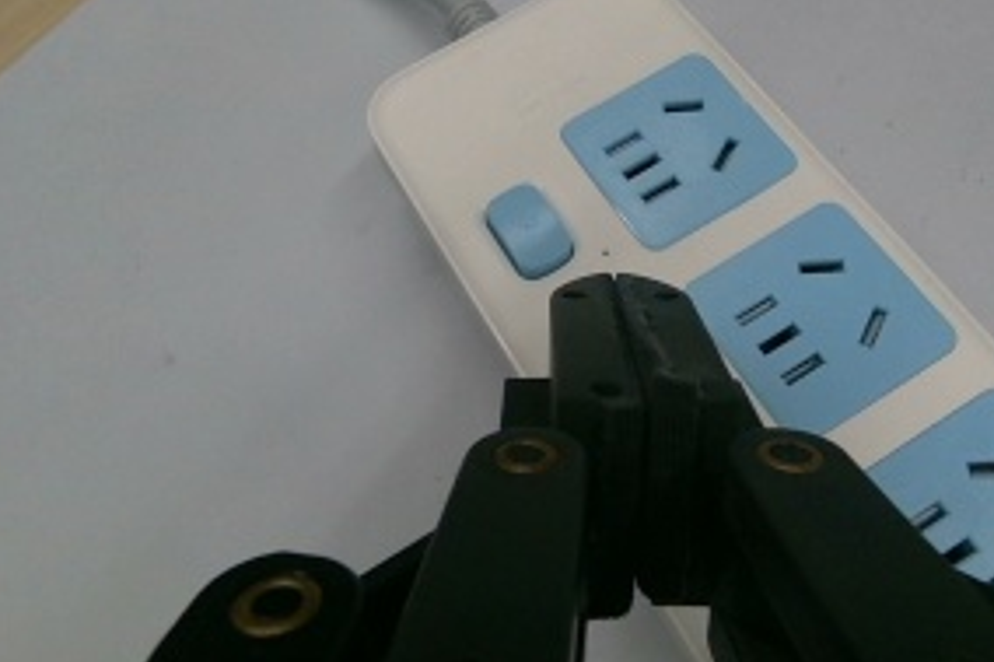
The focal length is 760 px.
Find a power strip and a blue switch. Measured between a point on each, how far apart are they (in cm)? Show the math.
Power strip: at (593, 148), depth ≈ 14.9 cm
Blue switch: at (526, 225), depth ≈ 14.1 cm
Offset across the image ≈ 2.1 cm
Depth offset = 14.9 - 14.1 = 0.8 cm
Total distance = √(offset across the image² + depth offset²) = √(2.1² + 0.8²) = 2.2 cm
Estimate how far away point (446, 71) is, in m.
0.16
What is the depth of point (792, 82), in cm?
19.0
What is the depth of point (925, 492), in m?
0.12
